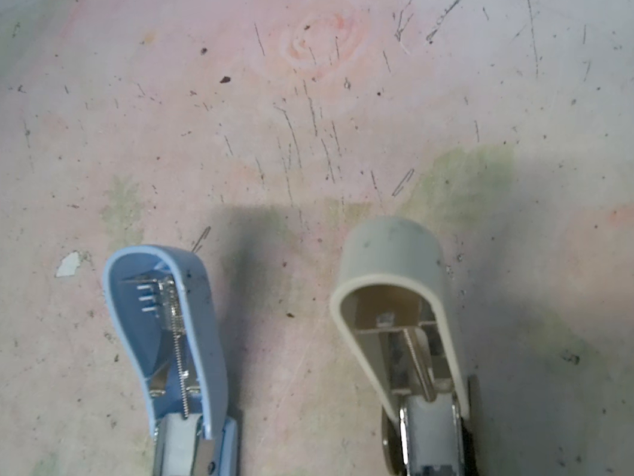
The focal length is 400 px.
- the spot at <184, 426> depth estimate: 14.4 centimetres.
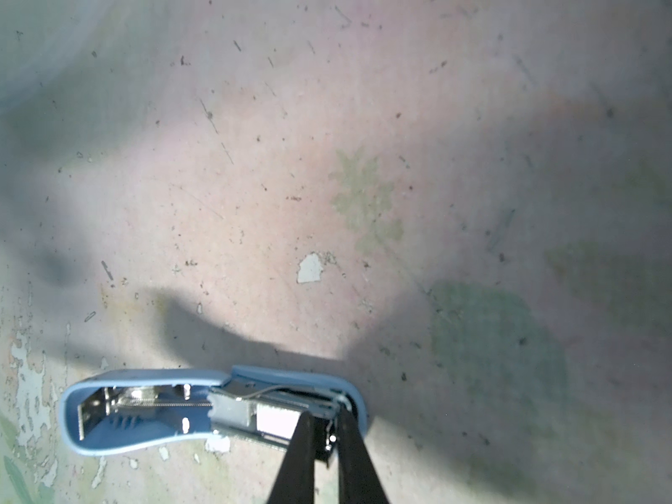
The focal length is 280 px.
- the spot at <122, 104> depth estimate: 13.6 centimetres.
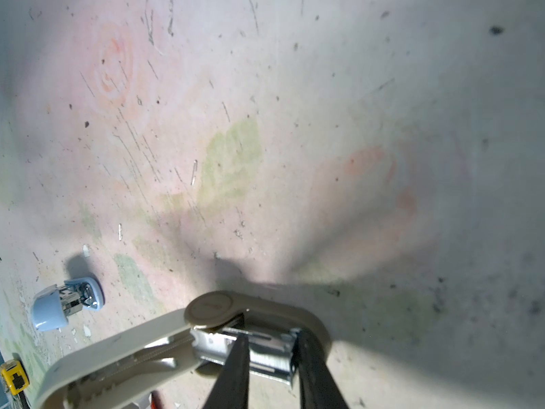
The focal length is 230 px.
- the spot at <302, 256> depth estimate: 9.7 centimetres.
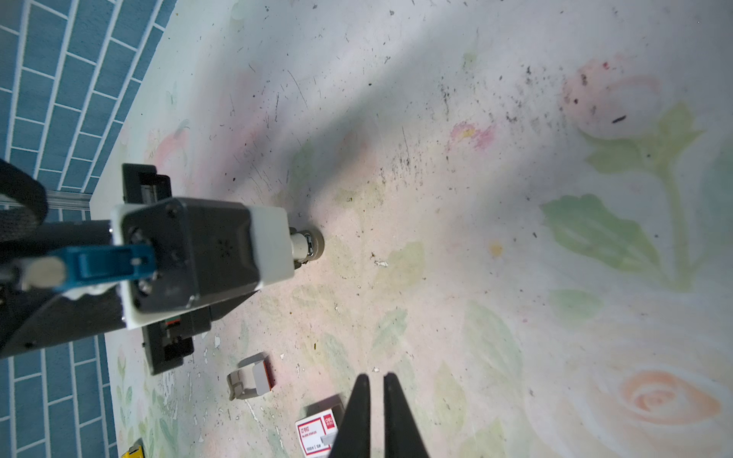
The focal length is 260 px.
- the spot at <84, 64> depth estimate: 45.8 centimetres.
